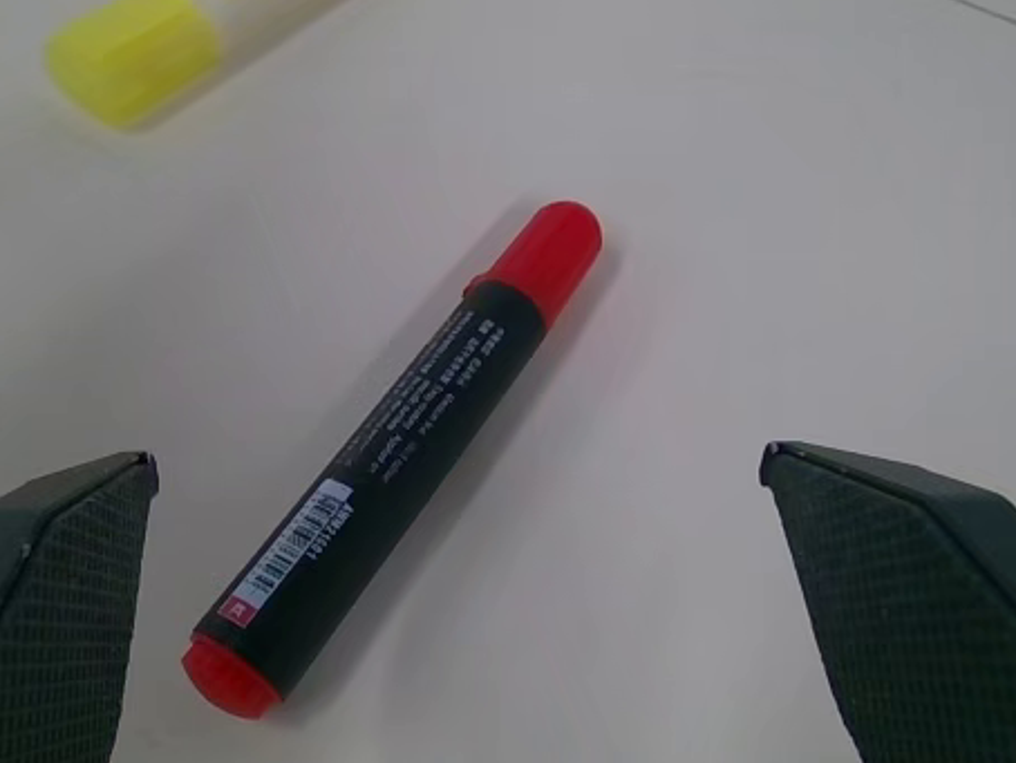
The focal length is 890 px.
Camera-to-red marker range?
about 14.1 cm
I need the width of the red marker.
about 1.8 cm
